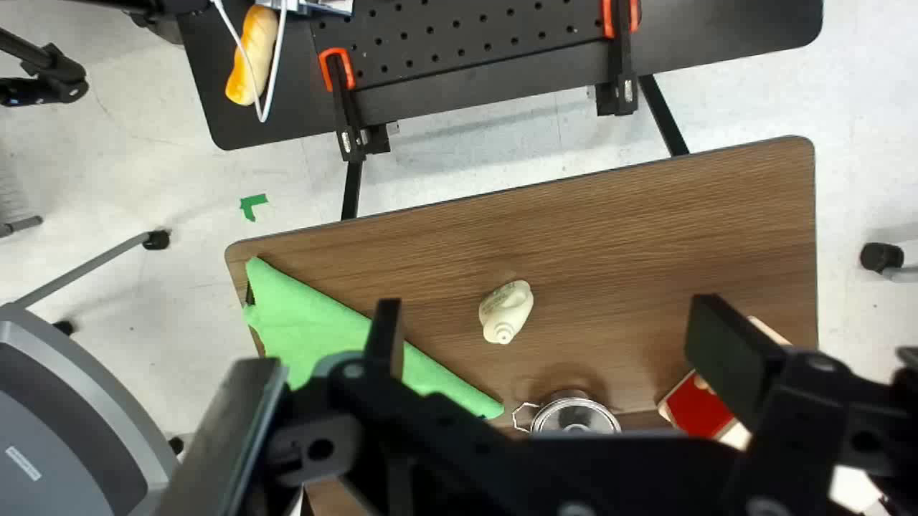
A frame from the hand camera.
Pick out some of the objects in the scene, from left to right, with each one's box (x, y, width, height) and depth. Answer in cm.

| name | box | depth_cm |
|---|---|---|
| gray chair | [0, 231, 178, 285] | 97.2 |
| green cloth | [244, 257, 259, 162] | 63.1 |
| black perforated metal plate | [311, 0, 291, 89] | 51.1 |
| orange and black clamp | [318, 48, 48, 115] | 51.4 |
| orange and black clamp | [596, 0, 45, 116] | 47.0 |

